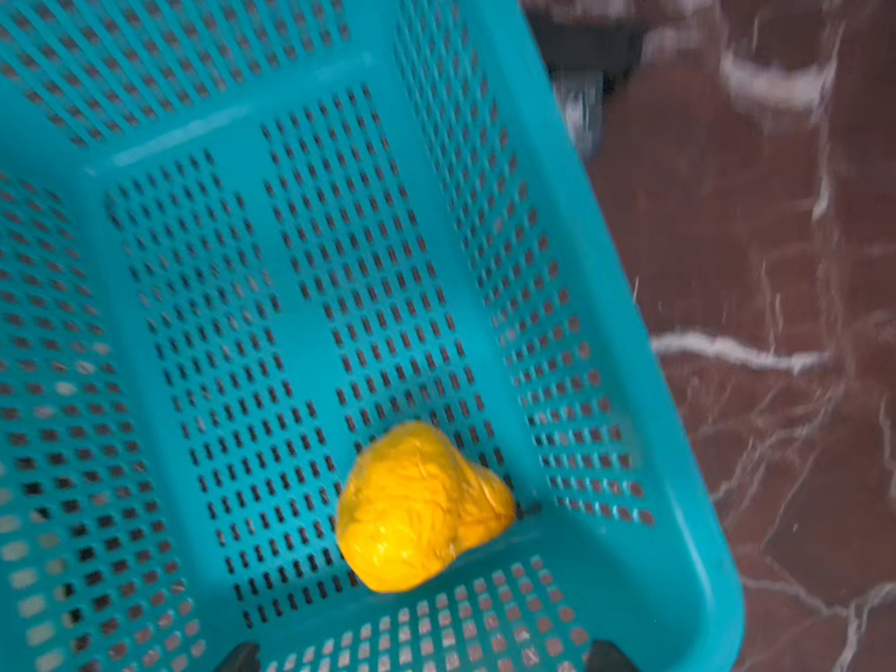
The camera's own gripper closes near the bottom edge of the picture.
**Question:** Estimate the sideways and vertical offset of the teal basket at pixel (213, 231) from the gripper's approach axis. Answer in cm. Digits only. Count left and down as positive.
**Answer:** (12.4, -4.8)

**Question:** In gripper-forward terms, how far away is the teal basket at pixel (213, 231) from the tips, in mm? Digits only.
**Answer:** 222

